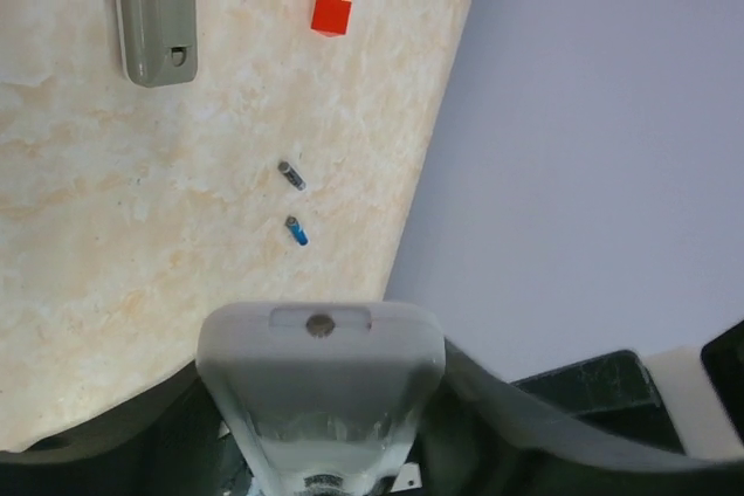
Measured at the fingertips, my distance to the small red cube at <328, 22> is 0.362 m.
